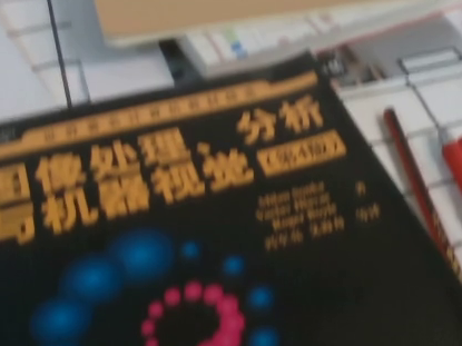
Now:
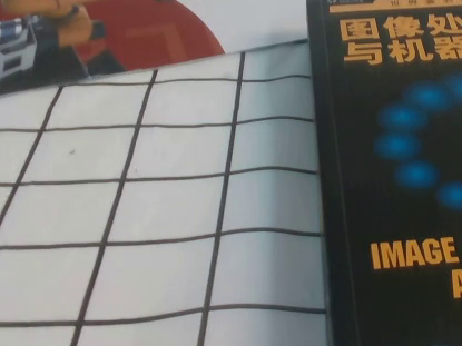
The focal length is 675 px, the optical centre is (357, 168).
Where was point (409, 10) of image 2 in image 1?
[67, 145]
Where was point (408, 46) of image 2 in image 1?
[66, 203]
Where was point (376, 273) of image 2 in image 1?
out of view
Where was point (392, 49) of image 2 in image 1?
[47, 211]
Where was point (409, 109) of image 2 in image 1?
[69, 305]
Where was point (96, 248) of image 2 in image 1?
out of view
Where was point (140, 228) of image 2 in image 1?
out of view
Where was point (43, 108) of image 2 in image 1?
out of view
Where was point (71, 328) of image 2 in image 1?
out of view
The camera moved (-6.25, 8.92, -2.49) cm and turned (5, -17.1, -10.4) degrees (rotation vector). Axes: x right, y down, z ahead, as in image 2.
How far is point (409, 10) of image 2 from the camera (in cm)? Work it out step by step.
Match in image 1: (67, 145)
Lens distortion: small
With the camera's turn undone = (67, 145) rotated by (-5, 17.1, 10.4) degrees = (287, 173)
Shift in y = 173 - 10 = 163 px
Pixels from centre = 173 - 168 = 5 px
Depth = (focal length * move down - pixels from centre * move ahead) / shift = (675 * 8.92 - 5 * (-2.49)) / 163 = (6021 - (-12.45)) / 163 = 6033.45 / 163 = 37.0 cm
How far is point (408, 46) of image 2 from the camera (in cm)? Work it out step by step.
Match in image 1: (66, 203)
Lens distortion: small
With the camera's turn undone = (66, 203) rotated by (-5, 17.1, 10.4) degrees = (275, 226)
Shift in y = 226 - 46 = 180 px
Pixels from centre = 226 - 168 = 58 px
Depth = (focal length * move down - pixels from centre * move ahead) / shift = (675 * 8.92 - 58 * (-2.49)) / 180 = (6021 - (-144.42)) / 180 = 6165.42 / 180 = 34.3 cm
